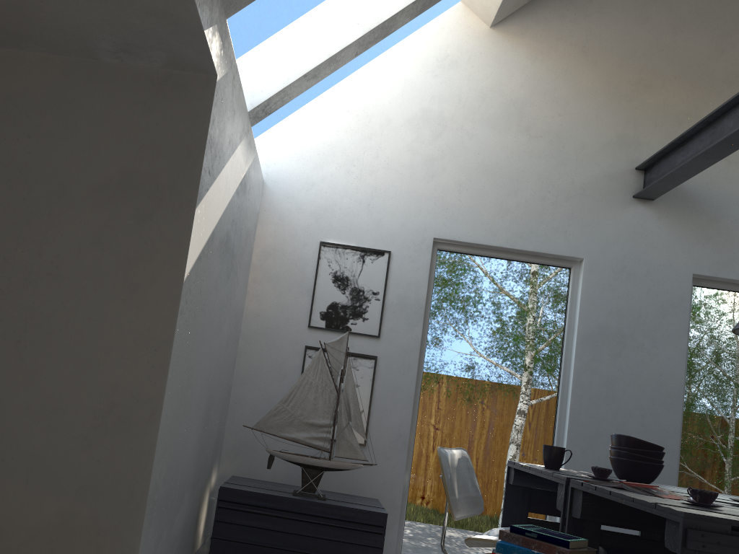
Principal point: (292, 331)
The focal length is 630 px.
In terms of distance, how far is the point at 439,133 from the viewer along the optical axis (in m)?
4.25

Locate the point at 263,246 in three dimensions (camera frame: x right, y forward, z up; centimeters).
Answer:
(-18, 421, 56)

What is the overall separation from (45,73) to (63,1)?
1.41ft

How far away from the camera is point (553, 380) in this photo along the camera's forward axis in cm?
413

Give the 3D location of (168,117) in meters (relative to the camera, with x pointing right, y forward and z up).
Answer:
(-0.47, 2.44, 0.82)

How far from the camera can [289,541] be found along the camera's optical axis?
11.1 ft

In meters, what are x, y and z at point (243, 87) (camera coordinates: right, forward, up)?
(-0.24, 3.28, 1.27)

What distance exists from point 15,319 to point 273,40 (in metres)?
2.00

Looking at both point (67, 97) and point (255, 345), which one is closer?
point (67, 97)

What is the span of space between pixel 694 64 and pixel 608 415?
2.45 m

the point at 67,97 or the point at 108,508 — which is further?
the point at 67,97

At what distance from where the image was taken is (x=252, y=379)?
13.5 feet

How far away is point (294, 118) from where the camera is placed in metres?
4.30

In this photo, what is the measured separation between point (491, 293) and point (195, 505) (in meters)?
2.36

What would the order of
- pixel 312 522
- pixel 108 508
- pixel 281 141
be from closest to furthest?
1. pixel 108 508
2. pixel 312 522
3. pixel 281 141

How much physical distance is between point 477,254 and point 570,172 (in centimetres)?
82

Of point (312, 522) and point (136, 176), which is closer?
point (136, 176)

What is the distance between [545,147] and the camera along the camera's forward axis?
13.8 feet

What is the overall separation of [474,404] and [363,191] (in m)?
1.58

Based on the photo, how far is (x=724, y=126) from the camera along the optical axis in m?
3.34

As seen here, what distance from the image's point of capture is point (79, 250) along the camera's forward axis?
94.3 inches

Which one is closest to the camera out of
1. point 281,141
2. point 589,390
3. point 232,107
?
point 232,107

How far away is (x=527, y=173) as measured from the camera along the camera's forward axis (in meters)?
4.20
